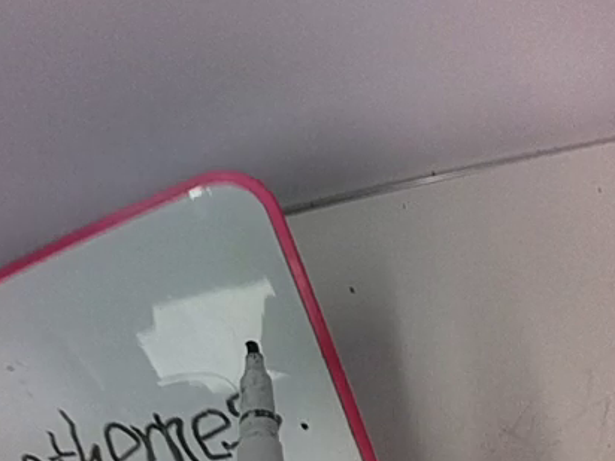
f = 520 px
depth of the spot at pixel column 81, row 345
=> 219mm
What's the distance from my viewpoint to the spot at pixel column 553, row 108?
=> 530mm
What's the depth of the marker at column 254, row 439 in this frame?
=> 101mm
The spot at pixel column 27, row 231 — depth?
=> 726mm
